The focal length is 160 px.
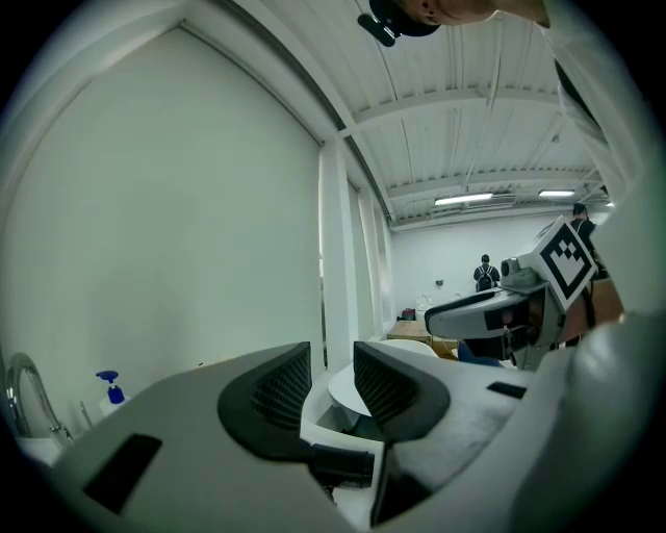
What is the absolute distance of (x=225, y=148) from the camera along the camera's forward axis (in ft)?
1.721

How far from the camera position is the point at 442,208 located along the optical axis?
3216mm

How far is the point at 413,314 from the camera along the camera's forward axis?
134.51 inches

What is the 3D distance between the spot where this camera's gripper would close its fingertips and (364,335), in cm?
181.3

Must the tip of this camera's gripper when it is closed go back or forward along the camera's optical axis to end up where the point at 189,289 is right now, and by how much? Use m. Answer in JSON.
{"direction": "forward", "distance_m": 0.297}

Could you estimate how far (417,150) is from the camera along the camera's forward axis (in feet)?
5.775

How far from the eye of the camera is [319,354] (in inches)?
39.59

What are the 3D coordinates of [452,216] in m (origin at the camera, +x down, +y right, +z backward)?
(-1.213, 2.867, -3.152)

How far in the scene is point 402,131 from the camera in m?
1.493

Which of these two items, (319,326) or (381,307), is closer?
(319,326)

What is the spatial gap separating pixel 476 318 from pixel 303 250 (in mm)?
938

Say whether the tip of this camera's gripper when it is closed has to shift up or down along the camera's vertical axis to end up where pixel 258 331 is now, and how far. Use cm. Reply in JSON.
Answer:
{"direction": "down", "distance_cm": 23.3}

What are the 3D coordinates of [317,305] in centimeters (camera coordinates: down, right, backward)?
(26.9, -10.1, -105.9)

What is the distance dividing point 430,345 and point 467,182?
2.605 metres

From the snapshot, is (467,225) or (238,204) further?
(467,225)

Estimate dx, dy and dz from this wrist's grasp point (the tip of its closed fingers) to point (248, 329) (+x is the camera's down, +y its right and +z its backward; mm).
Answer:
(208, -357, -471)

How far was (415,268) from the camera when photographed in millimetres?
3694

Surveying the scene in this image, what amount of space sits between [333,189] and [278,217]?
2.129 ft

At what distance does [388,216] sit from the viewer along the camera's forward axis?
3.514m

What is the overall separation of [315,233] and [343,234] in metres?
0.219

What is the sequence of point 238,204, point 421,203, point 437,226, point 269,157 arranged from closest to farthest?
1. point 238,204
2. point 269,157
3. point 421,203
4. point 437,226

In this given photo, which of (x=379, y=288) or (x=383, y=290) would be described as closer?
(x=379, y=288)

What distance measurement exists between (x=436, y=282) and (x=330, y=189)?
139.16 inches

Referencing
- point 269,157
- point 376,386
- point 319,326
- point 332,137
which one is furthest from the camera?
point 332,137

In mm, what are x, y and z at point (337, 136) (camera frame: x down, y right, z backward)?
(-1350, 53, -1365)

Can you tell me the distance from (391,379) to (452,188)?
3382mm

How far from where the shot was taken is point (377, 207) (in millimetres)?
2772
